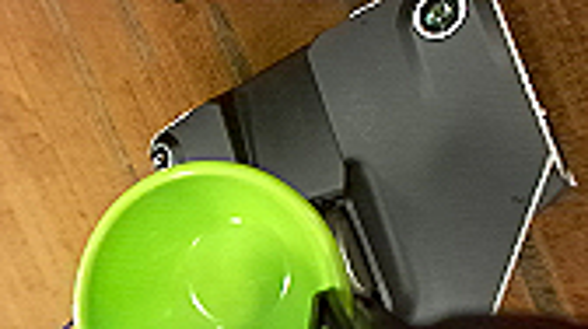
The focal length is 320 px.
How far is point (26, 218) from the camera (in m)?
1.63
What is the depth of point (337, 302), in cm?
11.7
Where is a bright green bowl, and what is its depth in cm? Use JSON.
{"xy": [204, 253], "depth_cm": 16.2}
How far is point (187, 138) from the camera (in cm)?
61.1
